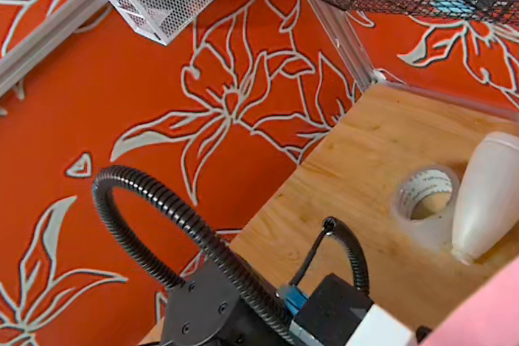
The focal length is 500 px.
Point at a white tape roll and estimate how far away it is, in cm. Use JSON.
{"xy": [434, 179], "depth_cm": 66.4}
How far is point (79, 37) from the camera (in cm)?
71.7
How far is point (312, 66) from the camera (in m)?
0.945
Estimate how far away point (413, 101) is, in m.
0.850
